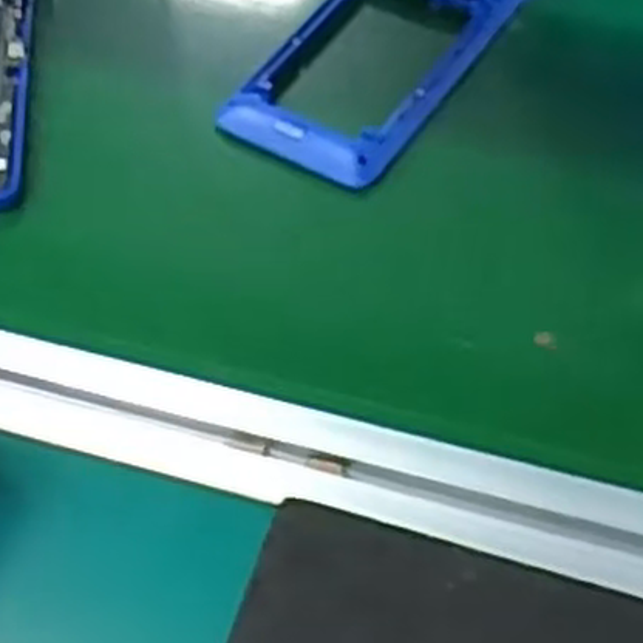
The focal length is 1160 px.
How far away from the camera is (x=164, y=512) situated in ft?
1.29

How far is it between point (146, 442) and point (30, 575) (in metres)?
0.06

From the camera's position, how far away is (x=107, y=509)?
397 mm

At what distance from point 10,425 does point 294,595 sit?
128mm

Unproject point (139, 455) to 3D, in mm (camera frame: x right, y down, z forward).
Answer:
(-65, 48, 411)

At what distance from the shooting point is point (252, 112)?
50.2 cm

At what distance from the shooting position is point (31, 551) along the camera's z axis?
0.39 meters

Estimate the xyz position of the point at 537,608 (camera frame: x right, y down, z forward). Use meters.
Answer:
(0.067, 0.089, 0.360)

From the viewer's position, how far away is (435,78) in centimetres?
52.0

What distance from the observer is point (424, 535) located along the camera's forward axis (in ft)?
1.24

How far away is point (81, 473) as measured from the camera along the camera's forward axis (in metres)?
0.41

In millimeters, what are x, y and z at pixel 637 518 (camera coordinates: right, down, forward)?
(111, 70, 413)

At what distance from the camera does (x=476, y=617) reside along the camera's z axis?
35.9 centimetres

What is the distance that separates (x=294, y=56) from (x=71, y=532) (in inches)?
9.93

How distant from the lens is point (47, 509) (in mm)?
399
